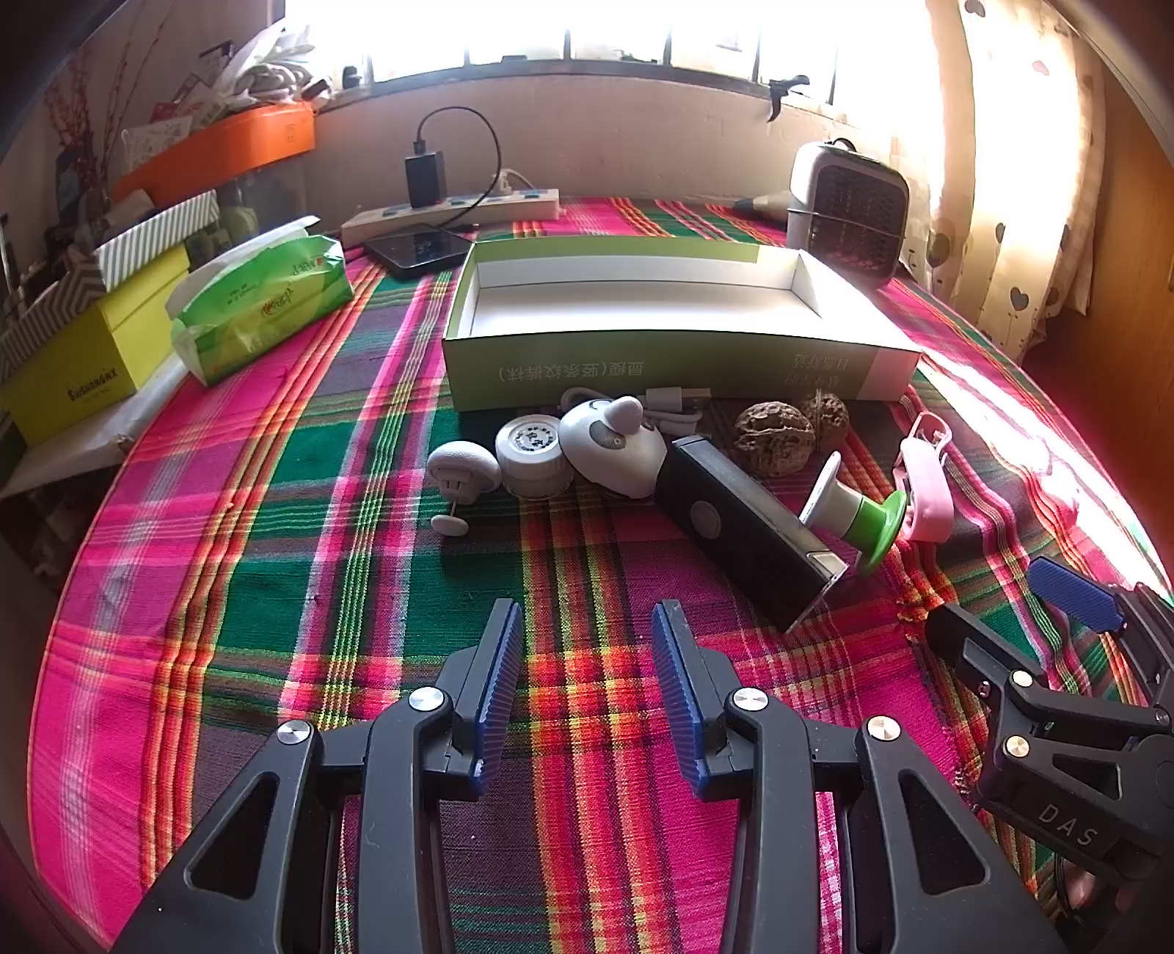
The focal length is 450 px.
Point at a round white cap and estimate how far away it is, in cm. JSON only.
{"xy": [534, 456], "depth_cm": 14.9}
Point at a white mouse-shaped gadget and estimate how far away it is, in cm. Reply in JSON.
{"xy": [613, 448], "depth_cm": 14.8}
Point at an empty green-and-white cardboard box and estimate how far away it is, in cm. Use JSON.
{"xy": [661, 368], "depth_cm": 18.3}
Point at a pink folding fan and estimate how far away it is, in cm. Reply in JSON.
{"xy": [927, 489], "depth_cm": 13.7}
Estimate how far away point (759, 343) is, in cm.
17.8
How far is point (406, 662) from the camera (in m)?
0.118
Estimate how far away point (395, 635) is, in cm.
12.4
